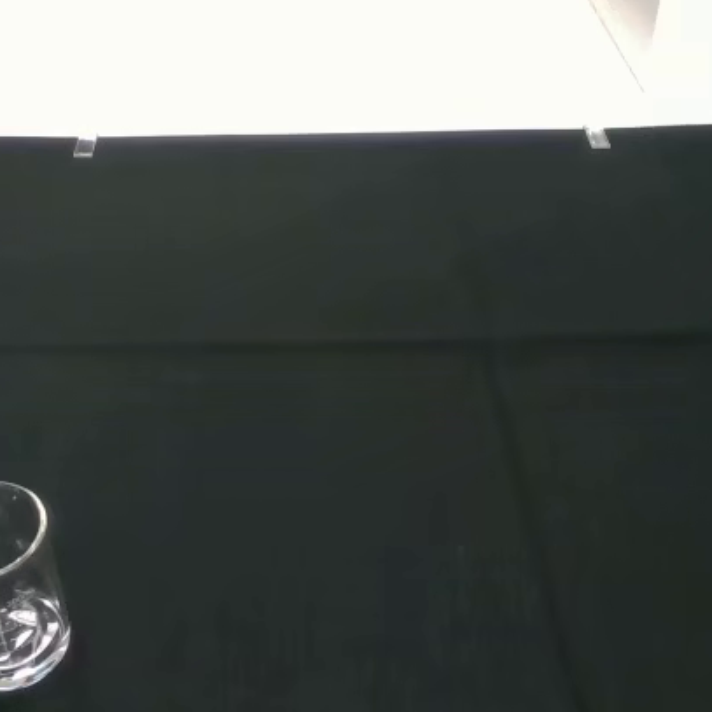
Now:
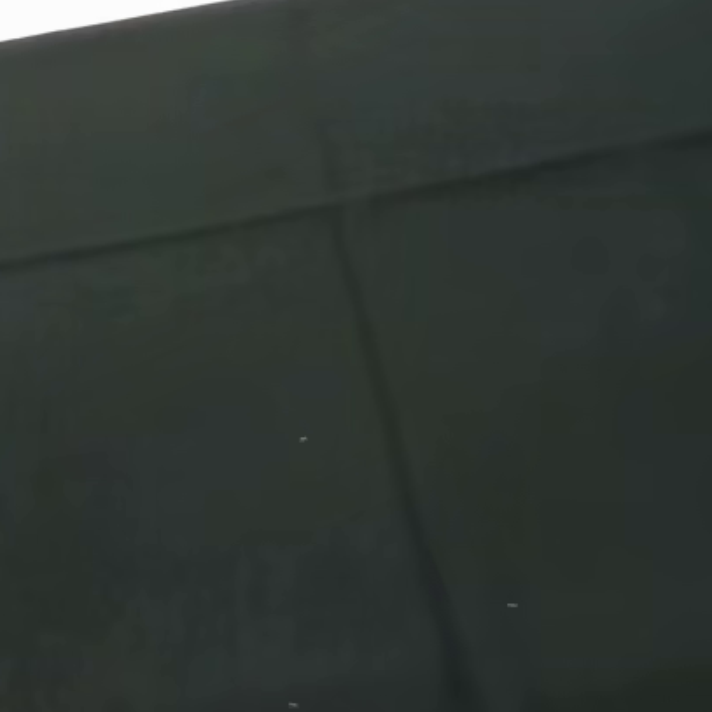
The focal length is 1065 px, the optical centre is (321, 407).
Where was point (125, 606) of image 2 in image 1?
[306, 675]
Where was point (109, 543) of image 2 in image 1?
[290, 616]
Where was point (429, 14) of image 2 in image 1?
[566, 177]
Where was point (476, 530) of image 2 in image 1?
[614, 659]
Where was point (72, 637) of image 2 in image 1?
[261, 696]
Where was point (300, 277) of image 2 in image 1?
[453, 402]
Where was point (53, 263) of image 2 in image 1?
[232, 352]
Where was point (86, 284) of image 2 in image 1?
[262, 376]
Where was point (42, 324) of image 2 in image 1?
[224, 407]
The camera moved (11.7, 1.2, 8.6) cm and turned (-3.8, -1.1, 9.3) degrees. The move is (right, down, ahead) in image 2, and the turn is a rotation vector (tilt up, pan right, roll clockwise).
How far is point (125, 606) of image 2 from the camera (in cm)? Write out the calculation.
Same point in image 1: (306, 675)
Lens distortion: small
With the camera's turn undone = (306, 675) rotated by (3.8, 1.1, -9.3) degrees = (364, 599)
Shift in x = 364 - 125 = 239 px
Pixels from centre = 364 - 321 = 43 px
Depth = (focal length * move right - pixels from centre * move ahead) / shift = (1065 * 11.7 - 43 * 8.6) / 239 = (12460.5 - 369.8) / 239 = 12090.7 / 239 = 50.6 cm
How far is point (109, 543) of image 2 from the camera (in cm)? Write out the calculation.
Same point in image 1: (290, 616)
Lens distortion: small
With the camera's turn undone = (290, 616) rotated by (3.8, 1.1, -9.3) degrees = (339, 544)
Shift in x = 339 - 109 = 230 px
Pixels from centre = 339 - 321 = 18 px
Depth = (focal length * move right - pixels from centre * move ahead) / shift = (1065 * 11.7 - 18 * 8.6) / 230 = (12460.5 - 154.8) / 230 = 12305.7 / 230 = 53.5 cm
